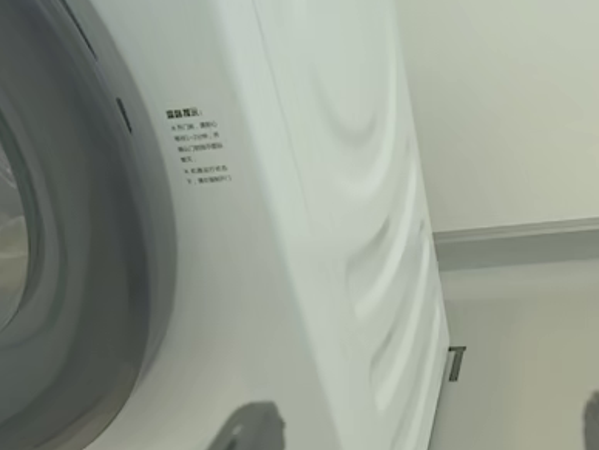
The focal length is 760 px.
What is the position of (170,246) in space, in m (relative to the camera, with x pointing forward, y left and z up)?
(0.508, 0.080, -0.015)

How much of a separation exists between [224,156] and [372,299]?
0.24 m

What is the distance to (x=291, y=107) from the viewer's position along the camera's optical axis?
1.729ft

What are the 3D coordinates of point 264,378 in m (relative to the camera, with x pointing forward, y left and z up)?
(0.556, 0.025, -0.111)

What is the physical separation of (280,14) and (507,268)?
0.80m

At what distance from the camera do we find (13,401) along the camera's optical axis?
58.5cm

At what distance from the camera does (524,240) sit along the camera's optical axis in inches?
50.27

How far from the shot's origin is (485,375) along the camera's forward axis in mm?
963

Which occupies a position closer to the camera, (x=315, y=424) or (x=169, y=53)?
(x=169, y=53)

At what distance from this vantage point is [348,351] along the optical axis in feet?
1.94

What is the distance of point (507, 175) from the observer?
1131 mm

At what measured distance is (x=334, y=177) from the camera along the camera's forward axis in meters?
0.59

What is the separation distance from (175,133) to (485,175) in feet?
2.43

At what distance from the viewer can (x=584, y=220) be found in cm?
113.2

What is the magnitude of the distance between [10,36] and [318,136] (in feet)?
0.67

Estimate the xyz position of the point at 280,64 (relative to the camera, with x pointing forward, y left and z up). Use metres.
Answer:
(0.518, 0.011, 0.101)

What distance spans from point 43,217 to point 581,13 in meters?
0.78

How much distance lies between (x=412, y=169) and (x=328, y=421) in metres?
0.36

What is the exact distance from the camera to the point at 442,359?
934 millimetres

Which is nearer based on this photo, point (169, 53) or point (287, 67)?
point (169, 53)
